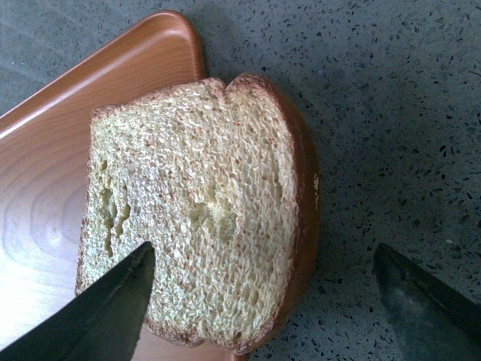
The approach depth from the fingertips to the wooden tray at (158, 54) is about 0.131 m.
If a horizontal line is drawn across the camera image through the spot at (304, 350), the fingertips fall above it.
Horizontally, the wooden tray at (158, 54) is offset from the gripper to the left.
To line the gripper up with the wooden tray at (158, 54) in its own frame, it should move 0.061 m left and 0.046 m up.
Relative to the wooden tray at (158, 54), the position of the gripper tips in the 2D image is lower.
